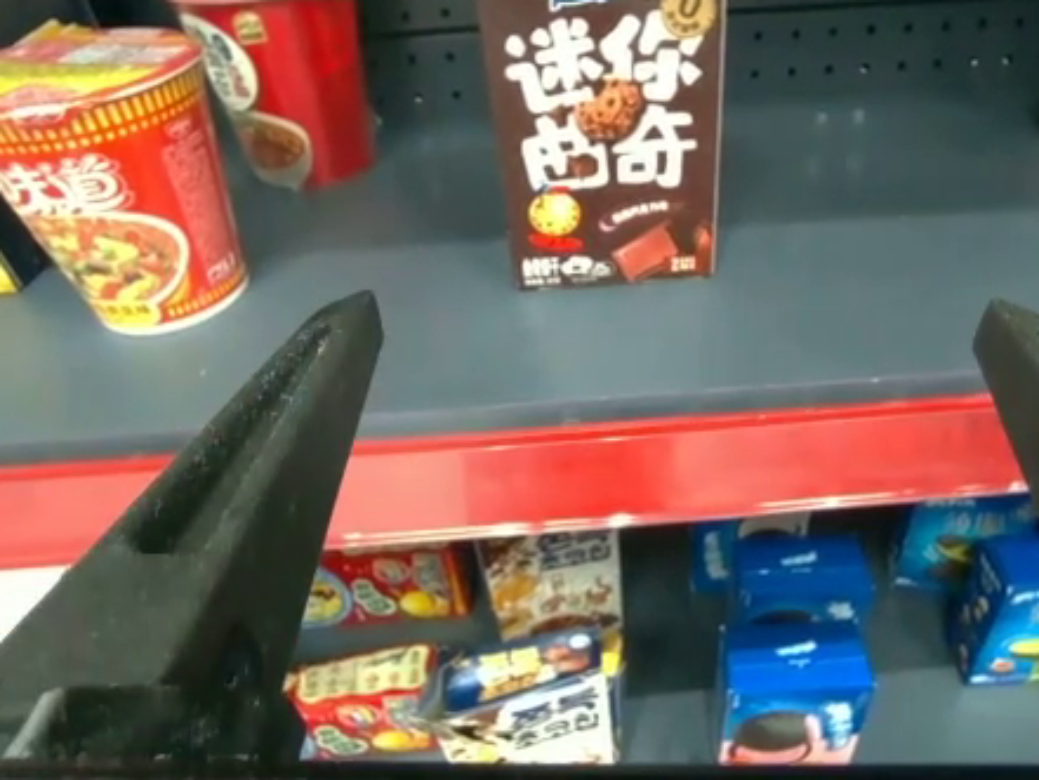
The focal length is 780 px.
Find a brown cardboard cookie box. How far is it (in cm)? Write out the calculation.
Pixel: (601, 109)
Edge pixels: (495, 110), (719, 110)
Apparent size = 719 - 495 = 224 px
Actual size ≈ 8.5 cm
Distance = focal length * actual size / apparent size = 780 * 8.5 / 224 = 29.6 cm
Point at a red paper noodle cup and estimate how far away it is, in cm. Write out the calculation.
Pixel: (88, 170)
Edge pixels: (30, 231), (205, 80)
Apparent size = sqrt((205 - 30)^2 + (231 - 80)^2) = 231 px
Actual size ≈ 8.7 cm
Distance = focal length * actual size / apparent size = 780 * 8.7 / 231 = 29.4 cm
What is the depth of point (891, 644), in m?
0.640
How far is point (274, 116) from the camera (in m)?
0.395
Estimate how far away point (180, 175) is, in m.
0.298
